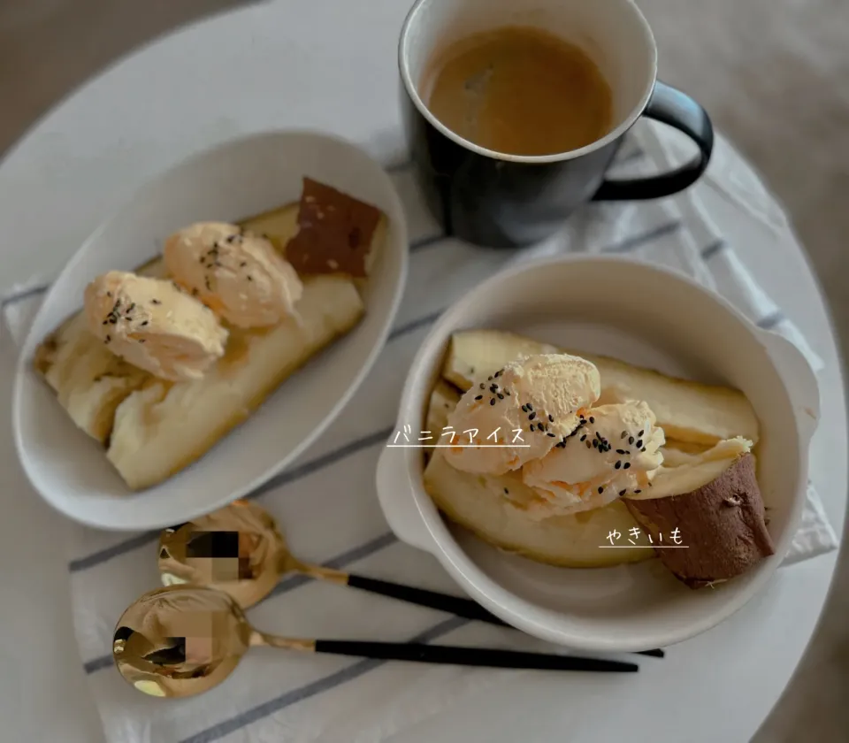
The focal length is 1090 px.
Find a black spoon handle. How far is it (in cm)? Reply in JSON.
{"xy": [470, 655], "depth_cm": 37.5}
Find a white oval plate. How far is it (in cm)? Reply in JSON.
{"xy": [285, 411], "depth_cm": 40.3}
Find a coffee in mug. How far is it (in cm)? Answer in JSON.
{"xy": [518, 91], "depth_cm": 41.1}
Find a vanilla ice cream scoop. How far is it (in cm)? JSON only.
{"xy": [519, 412], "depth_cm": 34.7}
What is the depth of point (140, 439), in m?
0.39
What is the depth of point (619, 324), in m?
0.41
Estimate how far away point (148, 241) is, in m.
0.42
